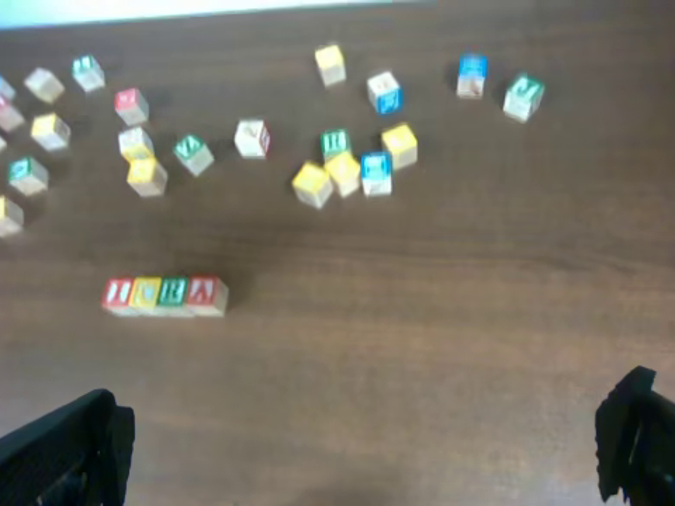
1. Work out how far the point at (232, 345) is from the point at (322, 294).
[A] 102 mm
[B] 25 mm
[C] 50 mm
A
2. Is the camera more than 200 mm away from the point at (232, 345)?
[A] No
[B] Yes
B
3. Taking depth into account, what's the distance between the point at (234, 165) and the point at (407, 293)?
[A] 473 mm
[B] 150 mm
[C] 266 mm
C
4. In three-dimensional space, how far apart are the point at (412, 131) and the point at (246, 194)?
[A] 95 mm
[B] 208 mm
B
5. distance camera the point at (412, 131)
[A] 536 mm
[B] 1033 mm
A
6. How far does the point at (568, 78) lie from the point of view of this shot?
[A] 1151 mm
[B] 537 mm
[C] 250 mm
B
